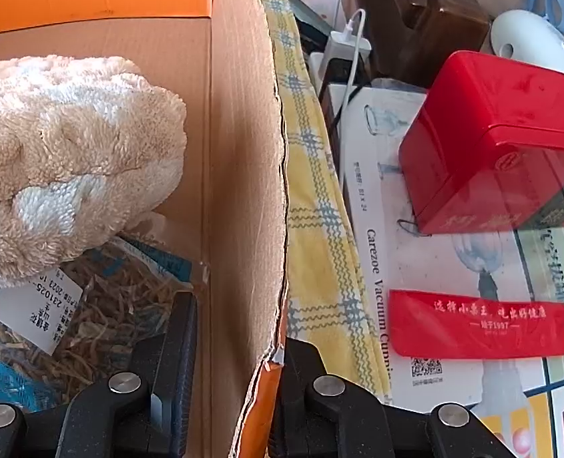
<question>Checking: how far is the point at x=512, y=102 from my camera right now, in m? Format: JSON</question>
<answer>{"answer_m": 0.217}</answer>
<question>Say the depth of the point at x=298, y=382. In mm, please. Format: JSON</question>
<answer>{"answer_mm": 87}</answer>
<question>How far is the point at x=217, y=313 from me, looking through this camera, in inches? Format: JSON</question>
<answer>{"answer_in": 6.3}</answer>
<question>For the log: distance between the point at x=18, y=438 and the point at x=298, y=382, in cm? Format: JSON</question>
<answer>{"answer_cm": 6.0}</answer>
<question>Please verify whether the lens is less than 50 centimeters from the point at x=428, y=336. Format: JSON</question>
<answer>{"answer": true}</answer>
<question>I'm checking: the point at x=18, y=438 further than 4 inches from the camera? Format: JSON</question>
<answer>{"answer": false}</answer>
